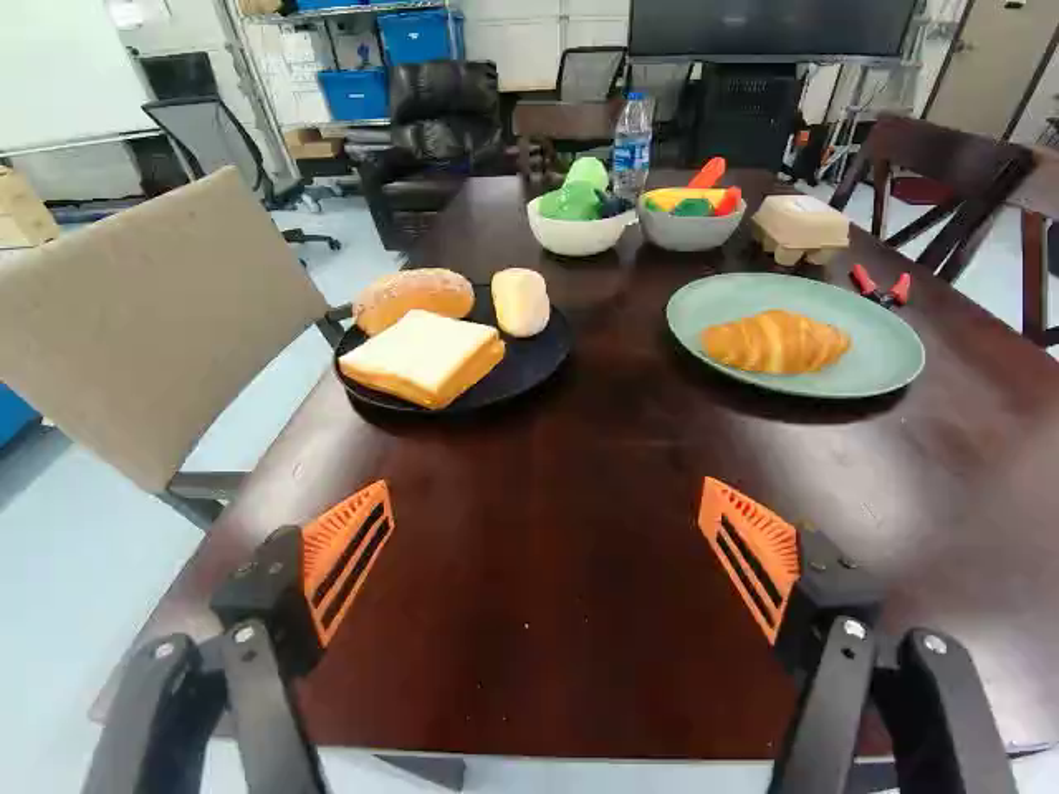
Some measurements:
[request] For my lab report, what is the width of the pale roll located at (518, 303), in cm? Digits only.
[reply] 6.2
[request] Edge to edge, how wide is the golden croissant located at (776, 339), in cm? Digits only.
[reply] 6.4
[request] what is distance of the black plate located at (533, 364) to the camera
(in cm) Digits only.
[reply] 40.7
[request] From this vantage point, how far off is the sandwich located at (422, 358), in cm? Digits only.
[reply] 35.7
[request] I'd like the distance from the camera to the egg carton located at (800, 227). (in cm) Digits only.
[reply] 55.5
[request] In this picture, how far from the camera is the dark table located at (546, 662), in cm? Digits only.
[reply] 21.5
